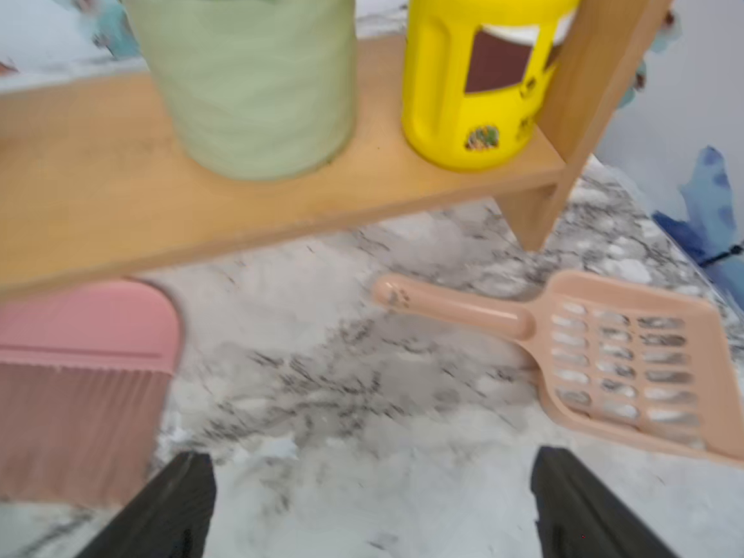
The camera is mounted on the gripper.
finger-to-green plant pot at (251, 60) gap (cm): 14.6
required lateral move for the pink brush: left
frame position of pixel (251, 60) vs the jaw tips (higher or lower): higher
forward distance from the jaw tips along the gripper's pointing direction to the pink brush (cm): 9.0
